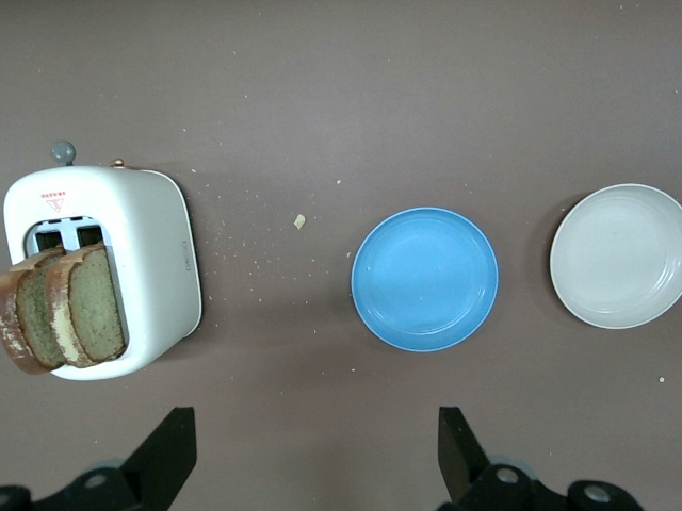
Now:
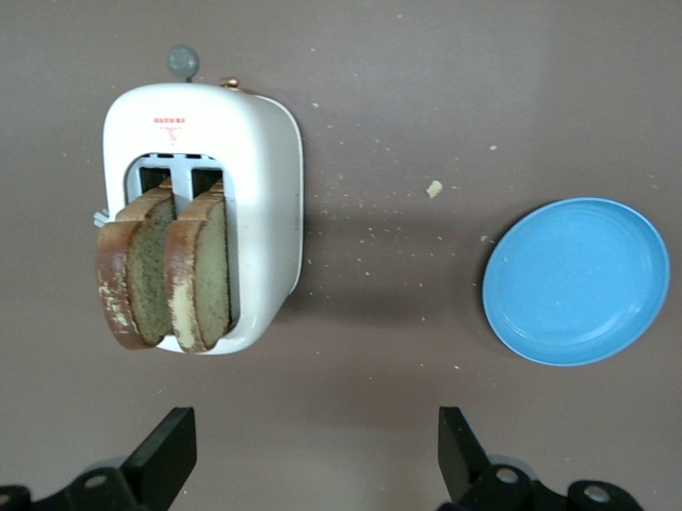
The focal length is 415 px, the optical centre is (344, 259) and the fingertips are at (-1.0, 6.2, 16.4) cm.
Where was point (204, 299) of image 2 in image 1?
[85, 321]
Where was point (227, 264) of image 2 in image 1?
[114, 298]
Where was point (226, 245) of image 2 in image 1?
[111, 283]
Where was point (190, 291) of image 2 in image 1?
[67, 312]
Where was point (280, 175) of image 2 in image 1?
[155, 225]
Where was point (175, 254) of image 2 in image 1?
[52, 287]
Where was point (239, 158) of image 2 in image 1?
[111, 215]
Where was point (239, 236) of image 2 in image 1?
[119, 274]
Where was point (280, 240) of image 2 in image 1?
[165, 276]
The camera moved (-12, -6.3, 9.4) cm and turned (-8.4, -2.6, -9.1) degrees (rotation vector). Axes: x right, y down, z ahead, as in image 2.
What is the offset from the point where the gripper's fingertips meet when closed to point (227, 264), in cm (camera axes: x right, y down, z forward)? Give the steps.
Same point in image 1: (114, 298)
Lens distortion: small
Without the rotation = (114, 298) rotated by (8.4, 2.6, 9.1) degrees = (139, 202)
Shift in x = 139 - 227 = -88 px
Pixels from centre = 139 - 344 = -205 px
Depth = (focal length * move right - pixels from centre * move ahead) / shift = (415 * (-12) - (-205) * 9.4) / (-88) = (-4980 - (-1927)) / (-88) = -3053 / (-88) = 34.7 cm
Right of the camera = (x - centre x) * depth / focal length = (227 - 344) * 34.7 / 415 = -9.8 cm
Down from the camera = (y - centre y) * depth / focal length = (264 - 259) * 34.7 / 415 = 0.4 cm
Offset = (right, down, depth) - fingertips = (-9.8, 0.4, 34.7) - (-1.0, 6.2, 16.4) = (-8.8, -5.8, 18.3) cm
Would the fingertips close on that exact spot? no
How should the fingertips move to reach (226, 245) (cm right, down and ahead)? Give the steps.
Same point in image 1: (111, 283)
Lens distortion: small
Without the rotation = (111, 283) rotated by (8.4, 2.6, 9.1) degrees = (137, 187)
Shift in x = 137 - 226 = -89 px
Pixels from centre = 137 - 344 = -207 px
Depth = (focal length * move right - pixels from centre * move ahead) / shift = (415 * (-12) - (-207) * 9.4) / (-89) = (-4980 - (-1945.8)) / (-89) = -3034.2 / (-89) = 34.1 cm
Right of the camera = (x - centre x) * depth / focal length = (226 - 344) * 34.1 / 415 = -9.7 cm
Down from the camera = (y - centre y) * depth / focal length = (245 - 259) * 34.1 / 415 = -1.2 cm
Offset = (right, down, depth) - fingertips = (-9.7, -1.2, 34.1) - (-1.0, 6.2, 16.4) = (-8.7, -7.4, 17.7) cm
Would the fingertips close on that exact spot? no
